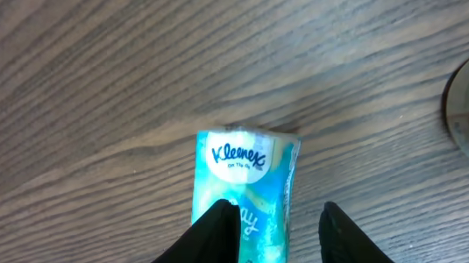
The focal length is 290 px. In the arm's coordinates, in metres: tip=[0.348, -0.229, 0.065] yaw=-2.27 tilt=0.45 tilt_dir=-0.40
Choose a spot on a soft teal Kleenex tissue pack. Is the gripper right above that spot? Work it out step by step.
Soft teal Kleenex tissue pack: at (245, 156)
Spot straight below the gripper: (287, 181)
Error right in the picture ≈ -0.020 m
Error up in the picture ≈ 0.012 m
Picture right, in the arm's axes = (cos(yaw), sin(yaw)) = (cos(-2.27), sin(-2.27)) = (-0.644, -0.765)
Picture up, in the arm's axes = (-sin(yaw), cos(yaw)) = (0.765, -0.644)
Move = error right × picture right + error up × picture up = -0.020 × (-0.644, -0.765) + 0.012 × (0.765, -0.644) = (0.022, 0.008) m
Goal = tip + move = (0.348, -0.229) + (0.022, 0.008) = (0.370, -0.221) m
Distance to move = √(0.022² + 0.008²) = 0.023 m
Lined up (within 0.02 m)? 0.023 ≥ 0.02, so no
